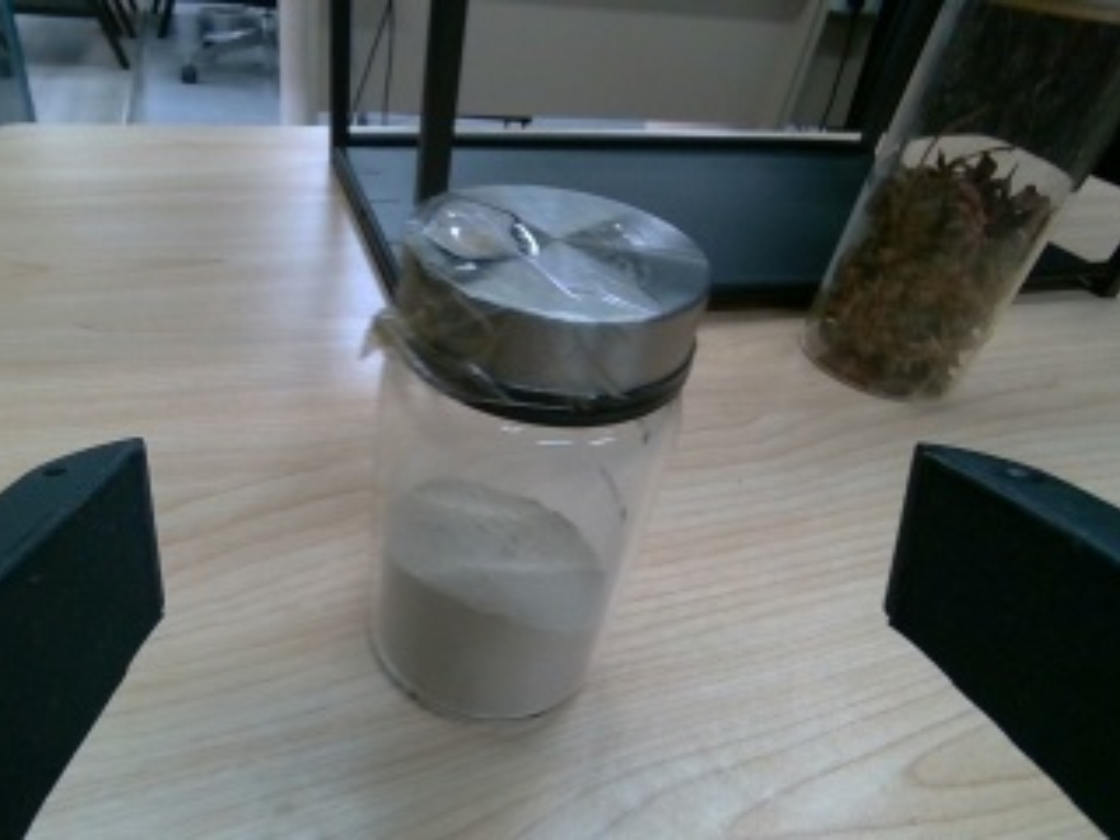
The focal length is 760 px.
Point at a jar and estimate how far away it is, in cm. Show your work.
Position in the image: (1030, 75)
Opposite edges: (892, 118), (1054, 216)
Size in the image = √((1054 − 892)² + (216 − 118)²) = 189 px
Actual size ≈ 6.5 cm
Depth = focal length × actual size / size in the image = 760 × 6.5 / 189 = 26.1 cm
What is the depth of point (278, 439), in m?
0.248
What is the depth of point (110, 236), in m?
0.350
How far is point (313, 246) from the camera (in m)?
0.361
